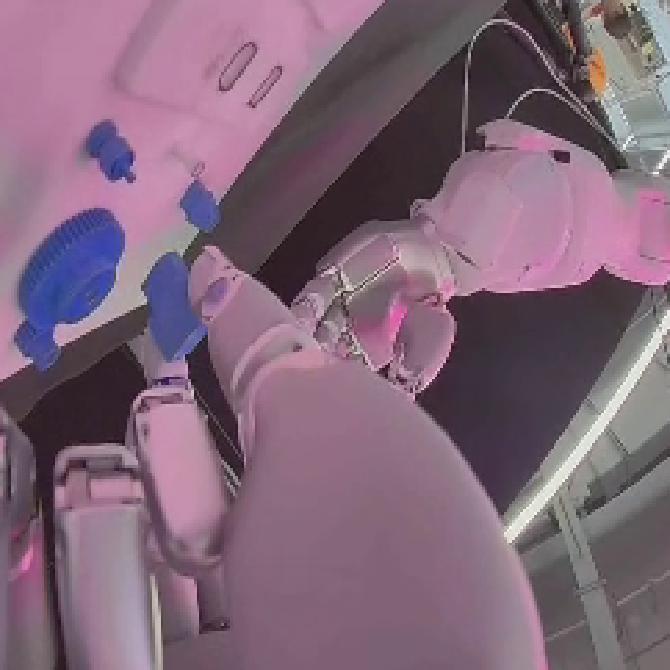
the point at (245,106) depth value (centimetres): 19
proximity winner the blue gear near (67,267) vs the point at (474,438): blue gear near (67,267)
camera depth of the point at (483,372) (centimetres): 124
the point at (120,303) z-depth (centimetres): 26
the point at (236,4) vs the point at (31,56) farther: point at (236,4)
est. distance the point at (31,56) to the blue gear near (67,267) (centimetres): 9
